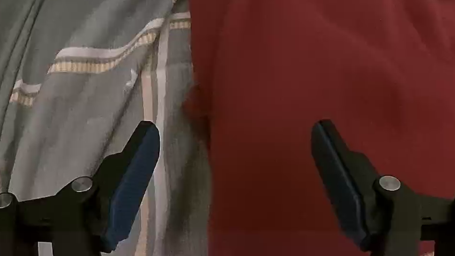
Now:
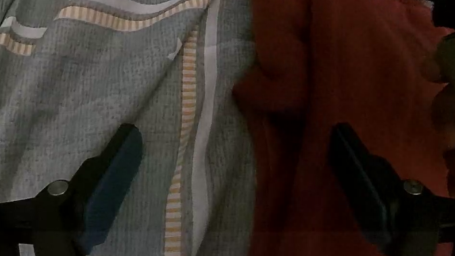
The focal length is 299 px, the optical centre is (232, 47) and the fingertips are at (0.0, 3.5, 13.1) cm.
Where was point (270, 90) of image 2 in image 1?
[212, 97]
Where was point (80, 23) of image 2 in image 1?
[63, 74]
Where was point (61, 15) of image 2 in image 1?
[50, 70]
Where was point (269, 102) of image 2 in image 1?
[212, 107]
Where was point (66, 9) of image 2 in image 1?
[52, 66]
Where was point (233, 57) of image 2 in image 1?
[180, 77]
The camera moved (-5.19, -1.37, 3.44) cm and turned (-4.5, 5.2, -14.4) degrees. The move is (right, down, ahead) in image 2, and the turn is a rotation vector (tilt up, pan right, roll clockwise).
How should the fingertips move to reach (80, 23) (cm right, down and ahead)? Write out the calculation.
In image 1: (63, 74)
Lens distortion: too large to triangulate
Estimated depth ~ 12.1 cm
Right of the camera ~ -6.8 cm
Down from the camera ~ -1.0 cm
From the fingertips = (right, down, depth) - fingertips = (-6.8, -1.0, 12.1) - (0.0, 3.5, 13.1) = (-6.8, -4.5, -1.0) cm
Is that point where the fingertips would close? no
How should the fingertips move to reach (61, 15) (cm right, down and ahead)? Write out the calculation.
In image 1: (50, 70)
Lens distortion: too large to triangulate
Estimated depth ~ 11.7 cm
Right of the camera ~ -7.6 cm
Down from the camera ~ -1.4 cm
From the fingertips = (right, down, depth) - fingertips = (-7.6, -1.4, 11.7) - (0.0, 3.5, 13.1) = (-7.6, -4.9, -1.4) cm
Is that point where the fingertips would close? no
